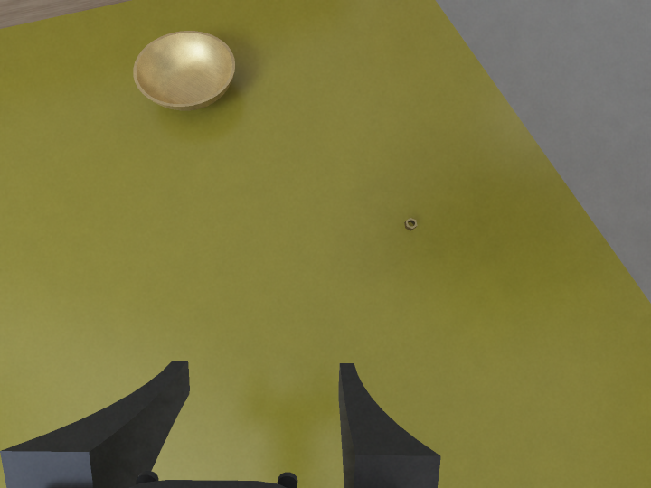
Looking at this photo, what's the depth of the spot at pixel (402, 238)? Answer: 12.5 in.
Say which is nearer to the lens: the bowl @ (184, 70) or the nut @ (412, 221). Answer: The nut.
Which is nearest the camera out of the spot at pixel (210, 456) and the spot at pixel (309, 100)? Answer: The spot at pixel (210, 456).
